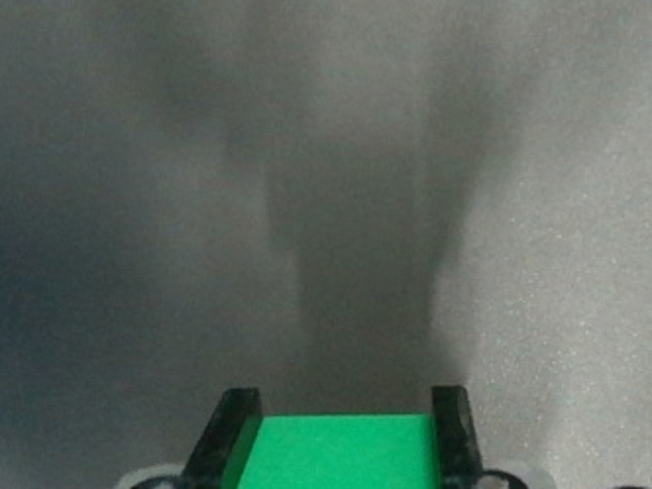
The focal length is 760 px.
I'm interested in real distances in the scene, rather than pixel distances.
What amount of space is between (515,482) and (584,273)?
3.19 inches

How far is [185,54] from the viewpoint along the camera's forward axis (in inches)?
7.69

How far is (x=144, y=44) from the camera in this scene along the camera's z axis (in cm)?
19.7

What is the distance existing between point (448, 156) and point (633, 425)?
0.288 ft

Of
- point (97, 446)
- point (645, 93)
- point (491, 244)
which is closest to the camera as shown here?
point (645, 93)

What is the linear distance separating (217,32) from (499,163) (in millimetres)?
78

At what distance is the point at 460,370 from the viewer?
0.679 feet

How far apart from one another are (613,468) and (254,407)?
4.26 inches

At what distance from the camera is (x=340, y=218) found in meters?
0.20

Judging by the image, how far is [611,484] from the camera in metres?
0.21

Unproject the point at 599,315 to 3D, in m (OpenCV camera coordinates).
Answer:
(0.071, 0.018, 0.192)

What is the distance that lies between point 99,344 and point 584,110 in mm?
152

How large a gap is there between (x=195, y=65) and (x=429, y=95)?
6.1 centimetres

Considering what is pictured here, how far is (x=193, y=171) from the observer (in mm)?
206

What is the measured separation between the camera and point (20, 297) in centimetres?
23.2

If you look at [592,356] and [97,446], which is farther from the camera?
[97,446]

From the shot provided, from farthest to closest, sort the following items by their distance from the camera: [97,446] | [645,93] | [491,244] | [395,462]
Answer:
[97,446] → [491,244] → [645,93] → [395,462]

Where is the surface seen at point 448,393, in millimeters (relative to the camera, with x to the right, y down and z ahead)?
(26, 31, 161)

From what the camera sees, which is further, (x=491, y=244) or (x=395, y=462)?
(x=491, y=244)

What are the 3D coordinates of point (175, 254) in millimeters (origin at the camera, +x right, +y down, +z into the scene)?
(-41, 2, 216)

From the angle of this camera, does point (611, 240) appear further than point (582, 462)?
No

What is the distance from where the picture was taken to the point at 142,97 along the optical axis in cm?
20.2

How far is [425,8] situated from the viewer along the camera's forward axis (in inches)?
6.98
